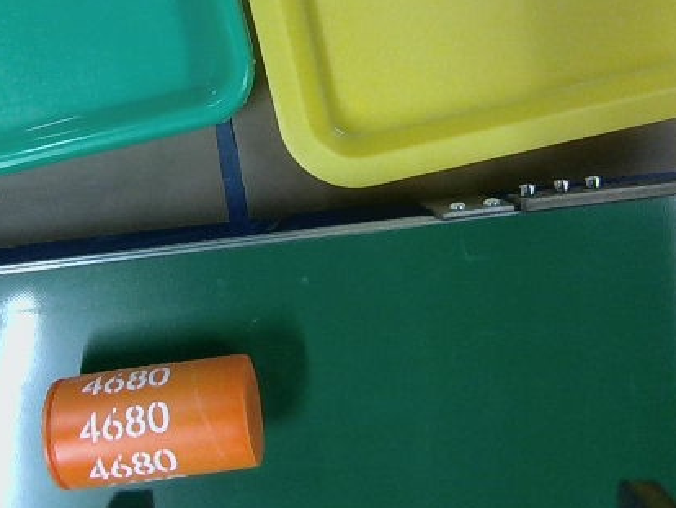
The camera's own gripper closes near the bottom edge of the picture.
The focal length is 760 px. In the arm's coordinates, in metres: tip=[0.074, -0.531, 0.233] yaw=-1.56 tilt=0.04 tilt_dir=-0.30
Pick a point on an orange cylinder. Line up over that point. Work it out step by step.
Orange cylinder: pixel (149, 423)
Where the gripper would land: (348, 334)
Gap right in the picture ≈ -0.081 m
Gap up in the picture ≈ -0.028 m
Picture right, in the arm's axes = (cos(yaw), sin(yaw)) = (cos(-1.56), sin(-1.56)) = (0.011, -1.000)
Picture up, in the arm's axes = (-sin(yaw), cos(yaw)) = (1.000, 0.011)
Move = gap right × picture right + gap up × picture up = -0.081 × (0.011, -1.000) + (-0.028) × (1.000, 0.011) = (-0.029, 0.081) m
New position = tip + move = (0.074, -0.531) + (-0.029, 0.081) = (0.045, -0.450) m
Length of the move = √((-0.029)² + 0.081²) = 0.086 m
Lined up before the move (within 0.02 m)? 0.086 ≥ 0.02, so no
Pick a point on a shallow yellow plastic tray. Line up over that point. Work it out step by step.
Shallow yellow plastic tray: pixel (464, 0)
Where the gripper would land: (348, 334)
Gap right in the picture ≈ 0.062 m
Gap up in the picture ≈ 0.154 m
Picture right, in the arm's axes = (cos(yaw), sin(yaw)) = (cos(-1.56), sin(-1.56)) = (0.011, -1.000)
Picture up, in the arm's axes = (-sin(yaw), cos(yaw)) = (1.000, 0.011)
Move = gap right × picture right + gap up × picture up = 0.062 × (0.011, -1.000) + 0.154 × (1.000, 0.011) = (0.155, -0.060) m
New position = tip + move = (0.074, -0.531) + (0.155, -0.060) = (0.229, -0.591) m
Length of the move = √(0.155² + (-0.060)²) = 0.166 m
Lined up before the move (within 0.02 m)? 0.166 ≥ 0.02, so no
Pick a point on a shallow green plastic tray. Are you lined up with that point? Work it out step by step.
Shallow green plastic tray: pixel (18, 4)
Where the gripper would land: (348, 334)
Gap right in the picture ≈ -0.156 m
Gap up in the picture ≈ 0.156 m
Picture right, in the arm's axes = (cos(yaw), sin(yaw)) = (cos(-1.56), sin(-1.56)) = (0.011, -1.000)
Picture up, in the arm's axes = (-sin(yaw), cos(yaw)) = (1.000, 0.011)
Move = gap right × picture right + gap up × picture up = -0.156 × (0.011, -1.000) + 0.156 × (1.000, 0.011) = (0.154, 0.158) m
New position = tip + move = (0.074, -0.531) + (0.154, 0.158) = (0.228, -0.373) m
Length of the move = √(0.154² + 0.158²) = 0.221 m
Lined up (within 0.02 m)? 0.221 ≥ 0.02, so no
